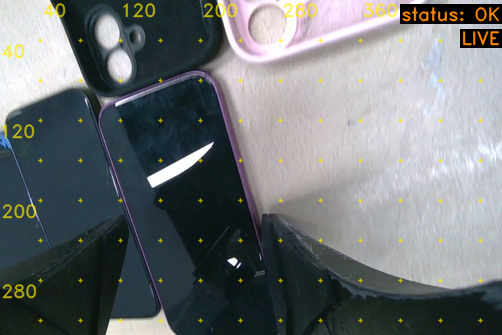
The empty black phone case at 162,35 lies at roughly 0.140 metres from the camera.
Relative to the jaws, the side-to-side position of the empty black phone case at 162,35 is 0.015 metres left.
